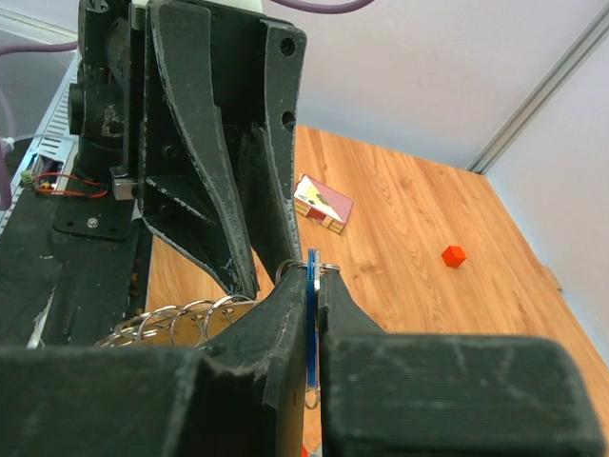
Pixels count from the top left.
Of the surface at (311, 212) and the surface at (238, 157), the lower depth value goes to the surface at (238, 157).
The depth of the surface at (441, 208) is 752 mm.
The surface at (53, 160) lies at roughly 481 mm from the camera.
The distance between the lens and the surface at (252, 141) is 187 mm.
